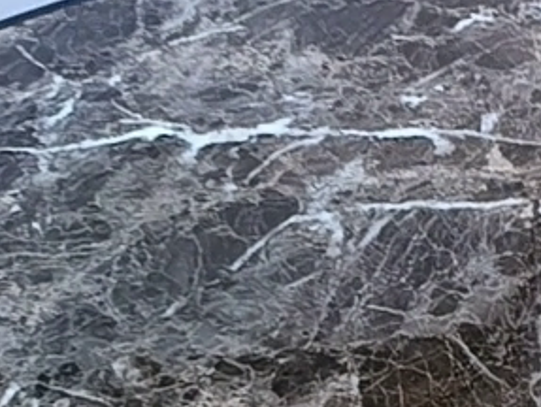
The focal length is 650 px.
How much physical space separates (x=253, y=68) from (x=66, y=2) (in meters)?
0.183

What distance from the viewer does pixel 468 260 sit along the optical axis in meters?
0.288

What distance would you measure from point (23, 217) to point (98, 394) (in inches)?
4.75

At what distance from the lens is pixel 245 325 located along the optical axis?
0.962 ft

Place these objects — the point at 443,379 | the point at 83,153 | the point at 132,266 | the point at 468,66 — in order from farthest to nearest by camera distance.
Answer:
the point at 83,153 > the point at 468,66 > the point at 132,266 > the point at 443,379

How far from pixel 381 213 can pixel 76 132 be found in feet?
0.613

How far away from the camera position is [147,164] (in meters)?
0.350

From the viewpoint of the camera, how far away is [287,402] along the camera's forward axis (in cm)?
27.2

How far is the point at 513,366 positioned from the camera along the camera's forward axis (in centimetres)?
26.0

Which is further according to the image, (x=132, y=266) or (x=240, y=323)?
(x=132, y=266)

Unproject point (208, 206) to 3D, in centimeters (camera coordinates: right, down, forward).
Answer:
(-3.2, 0.1, 32.9)

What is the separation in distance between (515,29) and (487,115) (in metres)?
0.066

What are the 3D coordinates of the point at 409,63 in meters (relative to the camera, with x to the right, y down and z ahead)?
(0.078, -0.077, 0.349)

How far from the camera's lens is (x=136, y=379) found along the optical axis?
29.0 cm

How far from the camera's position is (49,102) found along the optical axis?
0.392 metres

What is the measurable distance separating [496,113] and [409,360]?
0.137 metres

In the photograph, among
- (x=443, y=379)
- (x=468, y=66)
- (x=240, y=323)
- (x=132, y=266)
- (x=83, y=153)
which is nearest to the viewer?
(x=443, y=379)

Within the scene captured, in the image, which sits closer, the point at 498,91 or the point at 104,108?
the point at 498,91

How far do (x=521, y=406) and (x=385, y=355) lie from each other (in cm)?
6.4

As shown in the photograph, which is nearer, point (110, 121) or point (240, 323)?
point (240, 323)

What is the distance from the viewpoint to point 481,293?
0.916ft

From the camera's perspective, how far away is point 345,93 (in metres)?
0.347

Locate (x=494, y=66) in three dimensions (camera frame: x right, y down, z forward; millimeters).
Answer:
(124, -75, 337)
